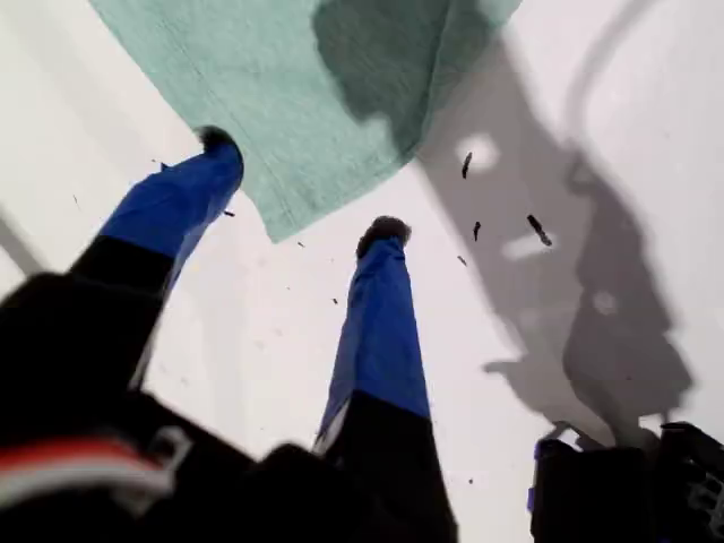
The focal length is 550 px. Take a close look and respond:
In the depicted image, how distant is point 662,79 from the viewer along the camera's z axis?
17.0 centimetres

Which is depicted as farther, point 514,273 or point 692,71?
point 514,273

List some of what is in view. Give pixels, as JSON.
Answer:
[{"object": "cloth", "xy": [304, 92]}]

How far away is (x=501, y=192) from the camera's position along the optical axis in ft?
0.696

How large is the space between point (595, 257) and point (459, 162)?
63mm

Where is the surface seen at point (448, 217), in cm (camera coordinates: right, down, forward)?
(3.7, -2.2, 22.9)

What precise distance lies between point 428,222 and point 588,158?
0.068 m

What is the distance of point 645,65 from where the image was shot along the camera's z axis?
169 millimetres

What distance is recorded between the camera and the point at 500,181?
0.210m

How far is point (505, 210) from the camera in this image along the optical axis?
216 millimetres

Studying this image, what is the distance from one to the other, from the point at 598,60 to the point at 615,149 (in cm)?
3.0

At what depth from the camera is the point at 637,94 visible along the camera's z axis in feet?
0.573

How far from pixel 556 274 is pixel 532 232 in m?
0.021

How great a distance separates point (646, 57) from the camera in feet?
0.550

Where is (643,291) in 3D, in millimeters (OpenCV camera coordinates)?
(108, 7, 213)

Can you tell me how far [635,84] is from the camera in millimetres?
173

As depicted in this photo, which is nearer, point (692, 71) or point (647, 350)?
point (692, 71)
